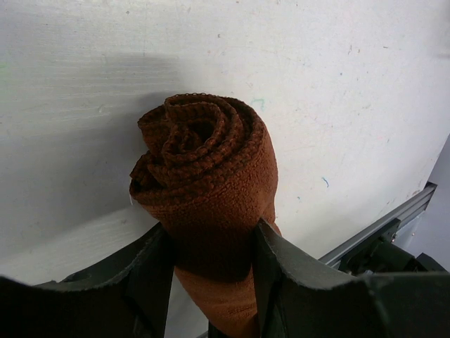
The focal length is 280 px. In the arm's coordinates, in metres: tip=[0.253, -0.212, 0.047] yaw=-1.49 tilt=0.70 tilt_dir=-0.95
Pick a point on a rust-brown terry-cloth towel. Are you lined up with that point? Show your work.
Rust-brown terry-cloth towel: at (205, 179)
Where the gripper would land if lowered straight down: (180, 185)
Error right in the picture ≈ -0.020 m (measured in the arm's xy plane; from this camera angle, the point appears right of the landing spot)
Error up in the picture ≈ 0.041 m
Picture right, in the arm's axes = (cos(yaw), sin(yaw)) = (cos(-1.49), sin(-1.49)) = (0.081, -0.997)
Picture up, in the arm's axes = (-sin(yaw), cos(yaw)) = (0.997, 0.081)
Move = error right · picture right + error up · picture up = -0.020 · (0.081, -0.997) + 0.041 · (0.997, 0.081) = (0.039, 0.023) m
Target = tip + move = (0.253, -0.212) + (0.039, 0.023) = (0.292, -0.189) m
Distance to move = √(0.039² + 0.023²) = 0.045 m
Lined up (within 0.02 m)? 0.045 ≥ 0.02, so no
